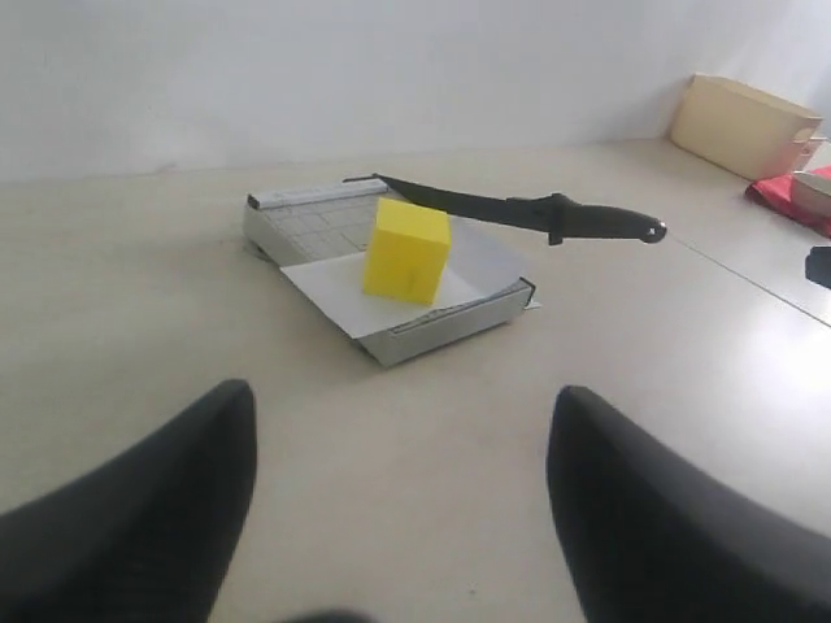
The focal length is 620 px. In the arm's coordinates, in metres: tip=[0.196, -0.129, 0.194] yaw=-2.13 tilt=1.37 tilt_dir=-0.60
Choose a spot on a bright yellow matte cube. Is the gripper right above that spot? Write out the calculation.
Bright yellow matte cube: pixel (408, 249)
Going straight down, the gripper lands: below the picture
Error right in the picture ≈ 0.038 m
Error up in the picture ≈ 0.342 m
Picture right, in the arm's axes = (cos(yaw), sin(yaw)) = (cos(-2.13), sin(-2.13)) = (-0.531, -0.848)
Picture up, in the arm's axes = (-sin(yaw), cos(yaw)) = (0.848, -0.531)
Move = error right · picture right + error up · picture up = 0.038 · (-0.531, -0.848) + 0.342 · (0.848, -0.531) = (0.270, -0.214) m
Target = tip + move = (0.196, -0.129) + (0.270, -0.214) = (0.466, -0.343) m
Distance to move = √(0.270² + (-0.214)²) = 0.345 m
Lined up (within 0.02 m)? 0.345 ≥ 0.02, so no
